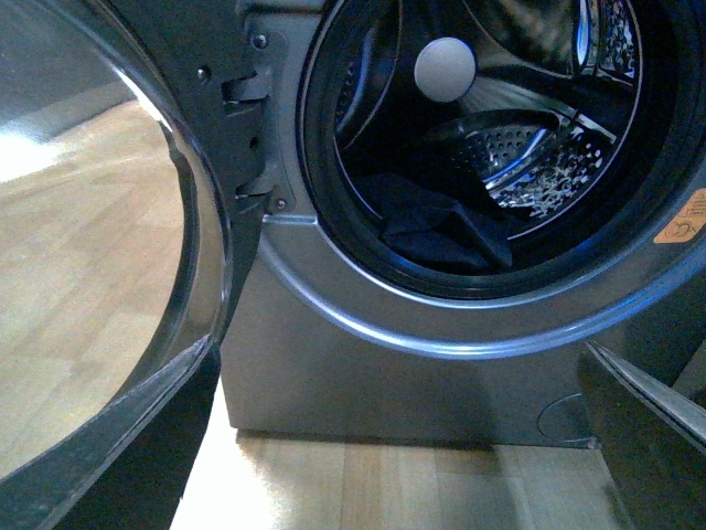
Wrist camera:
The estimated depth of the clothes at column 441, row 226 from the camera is 19.6 inches.
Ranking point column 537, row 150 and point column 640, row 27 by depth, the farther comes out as point column 537, row 150.
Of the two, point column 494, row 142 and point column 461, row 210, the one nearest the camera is point column 461, row 210.
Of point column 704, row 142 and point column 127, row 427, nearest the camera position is point column 127, row 427.
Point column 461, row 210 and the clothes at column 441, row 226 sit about 1.2 inches from each other.
